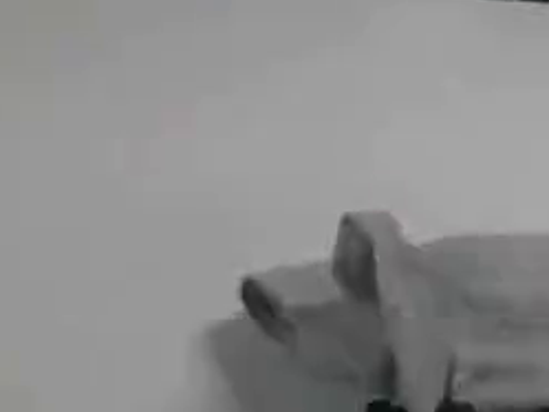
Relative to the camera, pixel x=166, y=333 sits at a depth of 27.1 centimeters.
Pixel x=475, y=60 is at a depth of 52.5 centimeters.
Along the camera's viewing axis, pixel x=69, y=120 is 39.7 centimeters out.
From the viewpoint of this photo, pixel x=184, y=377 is 25.4 centimeters away.
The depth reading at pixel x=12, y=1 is 52.9 centimeters.
